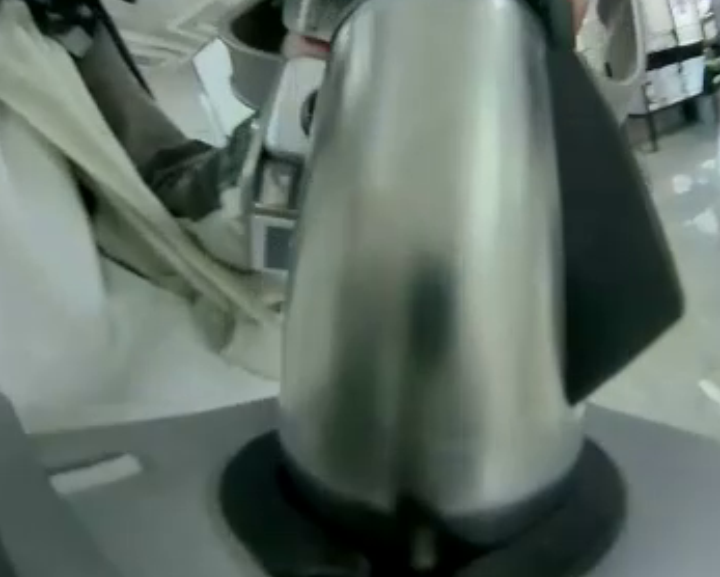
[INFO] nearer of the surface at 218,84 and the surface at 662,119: the surface at 218,84
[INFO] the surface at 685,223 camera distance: 1.044 m
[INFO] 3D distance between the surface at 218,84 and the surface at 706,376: 2.184 m
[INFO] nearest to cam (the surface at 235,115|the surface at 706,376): the surface at 706,376
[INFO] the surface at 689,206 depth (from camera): 1.094 m
